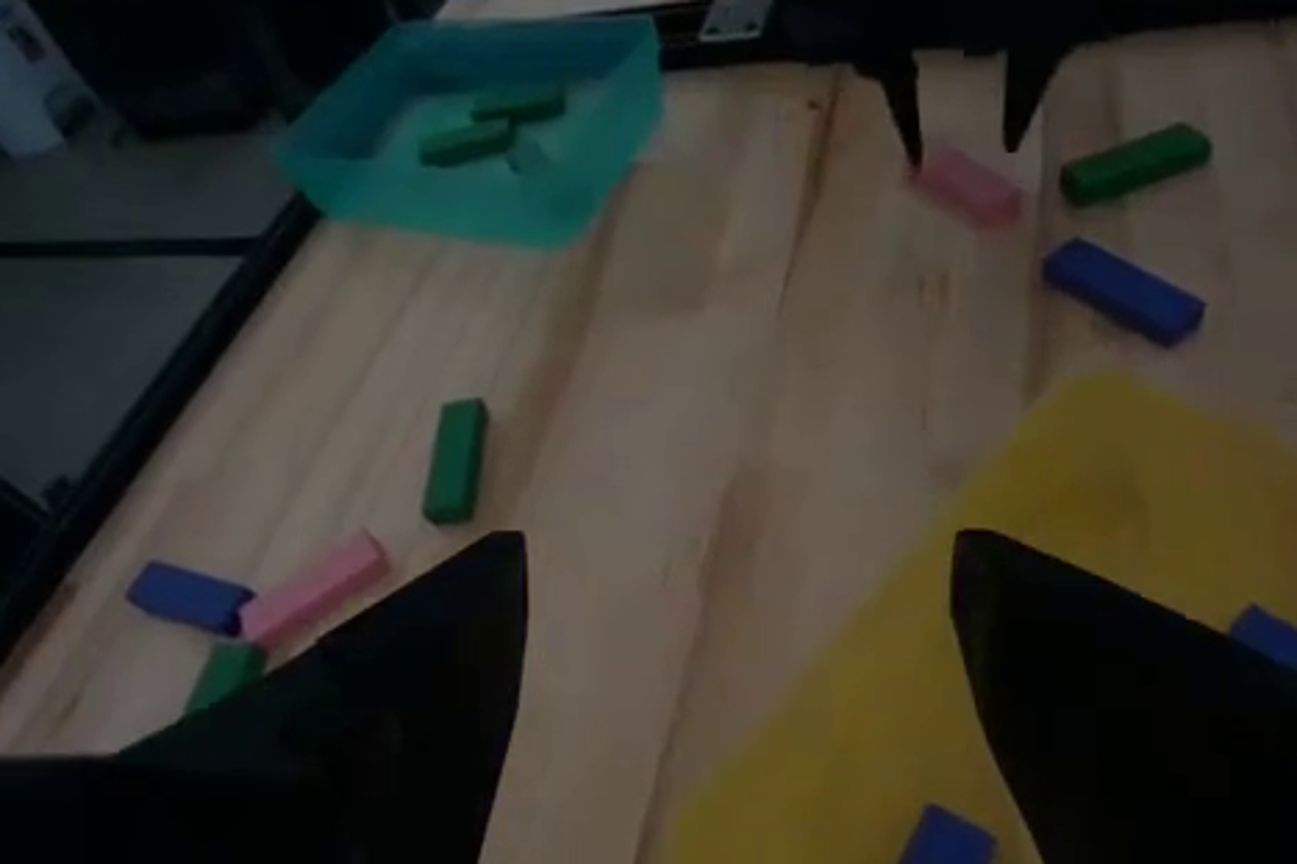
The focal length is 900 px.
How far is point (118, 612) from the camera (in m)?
0.504
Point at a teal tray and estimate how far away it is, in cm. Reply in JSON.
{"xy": [520, 198], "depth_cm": 58.9}
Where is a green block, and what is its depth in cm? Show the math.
Pixel: (1173, 148)
Opposite edges: (1062, 190), (1209, 138)
Apparent span = √((1209 − 1062)² + (190 − 138)²) = 156 px
Actual span ≈ 8.6 cm
Distance = focal length × actual span / apparent span = 900 × 8.6 / 156 = 49.6 cm
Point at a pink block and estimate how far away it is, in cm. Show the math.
Pixel: (293, 607)
Opposite edges: (242, 636), (382, 551)
Apparent span = √((382 − 242)² + (636 − 551)²) = 164 px
Actual span ≈ 8.1 cm
Distance = focal length × actual span / apparent span = 900 × 8.1 / 164 = 44.5 cm
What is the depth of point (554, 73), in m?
0.725
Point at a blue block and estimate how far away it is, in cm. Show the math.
Pixel: (1092, 273)
Opposite edges: (1054, 255), (1194, 329)
Apparent span = √((1194 − 1054)² + (329 − 255)²) = 158 px
Actual span ≈ 7.9 cm
Distance = focal length × actual span / apparent span = 900 × 7.9 / 158 = 45.0 cm
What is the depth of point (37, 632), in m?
0.508
